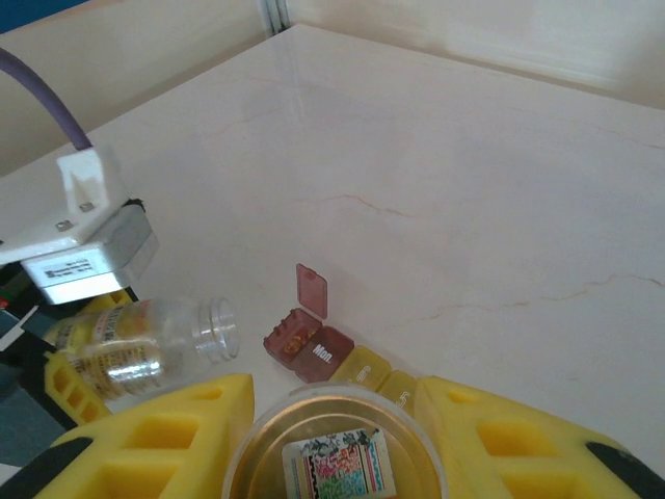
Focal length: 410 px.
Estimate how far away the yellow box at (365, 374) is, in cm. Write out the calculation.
Physical size ~ 2.7 cm
Edges: (345, 361), (380, 385)
Size in pixels = sqrt((380 - 345)**2 + (385 - 361)**2) = 42 px
Depth = focal length * physical size / size in pixels = 410 * 2.7 / 42 = 26.4 cm
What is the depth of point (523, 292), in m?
0.306
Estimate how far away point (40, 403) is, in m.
0.175
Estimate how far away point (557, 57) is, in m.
0.483
